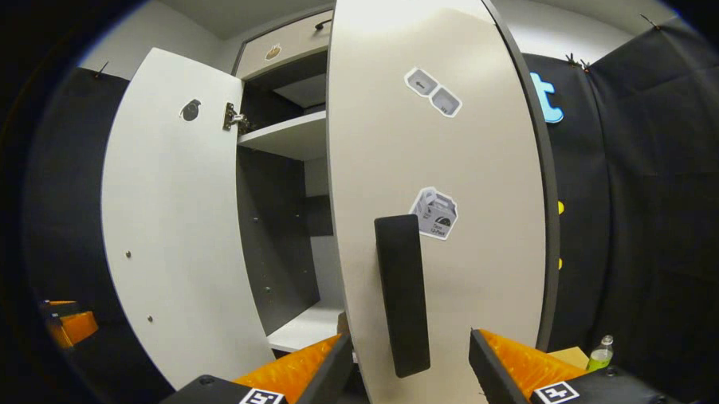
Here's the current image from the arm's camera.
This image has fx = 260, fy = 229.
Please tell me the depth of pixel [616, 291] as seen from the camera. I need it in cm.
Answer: Maybe 56.2 centimetres.
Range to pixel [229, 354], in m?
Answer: Approximately 0.308 metres.
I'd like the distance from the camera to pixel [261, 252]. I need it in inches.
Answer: Somewhere near 19.1 inches.
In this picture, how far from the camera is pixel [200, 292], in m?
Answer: Looks like 0.306 metres.
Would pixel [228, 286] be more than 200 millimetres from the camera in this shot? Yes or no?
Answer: yes
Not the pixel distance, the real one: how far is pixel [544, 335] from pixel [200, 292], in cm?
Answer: Looks like 51.3 centimetres.
